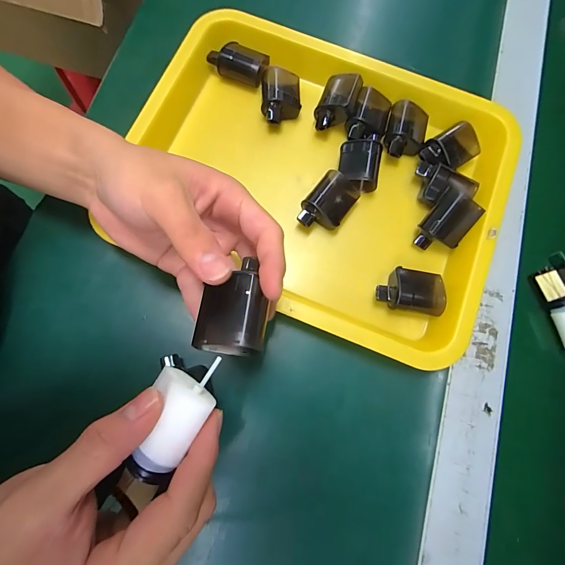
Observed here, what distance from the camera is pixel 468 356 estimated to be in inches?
11.35

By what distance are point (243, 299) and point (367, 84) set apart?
26.3 centimetres

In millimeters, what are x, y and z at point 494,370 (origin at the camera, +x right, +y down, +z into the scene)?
(184, 76, 288)

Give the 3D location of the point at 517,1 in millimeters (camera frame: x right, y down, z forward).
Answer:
(312, -374, 440)

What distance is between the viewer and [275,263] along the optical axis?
6.94 inches

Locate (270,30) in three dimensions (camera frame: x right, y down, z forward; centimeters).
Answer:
(-1.2, -24.7, 32.5)

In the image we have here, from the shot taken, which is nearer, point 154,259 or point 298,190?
point 154,259

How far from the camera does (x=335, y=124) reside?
32.5 centimetres

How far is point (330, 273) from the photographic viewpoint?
0.299m

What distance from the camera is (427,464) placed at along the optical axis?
0.266 metres

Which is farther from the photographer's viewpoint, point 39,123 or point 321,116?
point 321,116

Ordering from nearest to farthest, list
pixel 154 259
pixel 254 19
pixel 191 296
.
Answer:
pixel 191 296
pixel 154 259
pixel 254 19

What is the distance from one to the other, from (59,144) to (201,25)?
20.8 centimetres

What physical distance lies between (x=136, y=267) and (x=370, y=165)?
229mm

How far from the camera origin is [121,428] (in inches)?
5.60

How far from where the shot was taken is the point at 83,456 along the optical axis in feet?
0.444

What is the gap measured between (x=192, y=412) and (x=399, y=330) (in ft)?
0.649

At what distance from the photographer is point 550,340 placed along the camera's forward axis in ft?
1.039

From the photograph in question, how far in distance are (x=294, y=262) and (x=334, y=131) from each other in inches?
5.51

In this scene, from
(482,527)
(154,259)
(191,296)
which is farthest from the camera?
(482,527)

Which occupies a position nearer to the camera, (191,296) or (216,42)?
(191,296)

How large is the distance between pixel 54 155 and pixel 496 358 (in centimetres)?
37.6

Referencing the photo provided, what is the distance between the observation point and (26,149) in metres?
0.221
